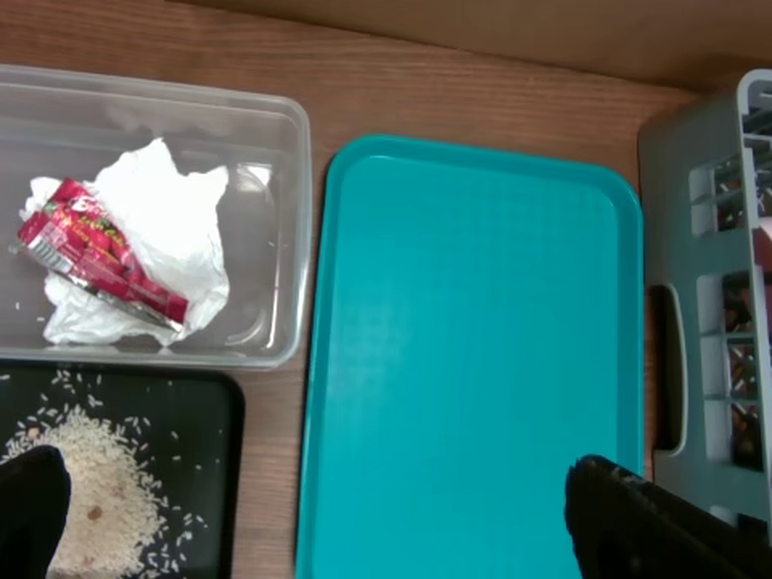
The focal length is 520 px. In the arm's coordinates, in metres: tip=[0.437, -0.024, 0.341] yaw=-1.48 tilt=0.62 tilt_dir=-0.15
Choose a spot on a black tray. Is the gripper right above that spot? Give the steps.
Black tray: pixel (192, 401)
Spot straight below the gripper: (245, 390)
Error right in the image ≈ -0.043 m
Error up in the image ≈ -0.008 m
Image right, in the arm's axes = (cos(yaw), sin(yaw)) = (cos(-1.48), sin(-1.48)) = (0.091, -0.996)
Image up, in the arm's axes = (-sin(yaw), cos(yaw)) = (0.996, 0.091)
Move = error right × image right + error up × image up = -0.043 × (0.091, -0.996) + (-0.008) × (0.996, 0.091) = (-0.012, 0.042) m
New position = tip + move = (0.437, -0.024) + (-0.012, 0.042) = (0.425, 0.018) m
Length of the move = √((-0.012)² + 0.042²) = 0.044 m
Lined up (within 0.02 m)? 0.044 ≥ 0.02, so no
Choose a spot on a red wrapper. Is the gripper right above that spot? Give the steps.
Red wrapper: pixel (69, 238)
Spot straight below the gripper: (245, 390)
Error right in the image ≈ -0.132 m
Error up in the image ≈ 0.110 m
Image right, in the arm's axes = (cos(yaw), sin(yaw)) = (cos(-1.48), sin(-1.48)) = (0.091, -0.996)
Image up, in the arm's axes = (-sin(yaw), cos(yaw)) = (0.996, 0.091)
Move = error right × image right + error up × image up = -0.132 × (0.091, -0.996) + 0.110 × (0.996, 0.091) = (0.098, 0.141) m
New position = tip + move = (0.437, -0.024) + (0.098, 0.141) = (0.535, 0.117) m
Length of the move = √(0.098² + 0.141²) = 0.172 m
Lined up (within 0.02 m)? 0.172 ≥ 0.02, so no
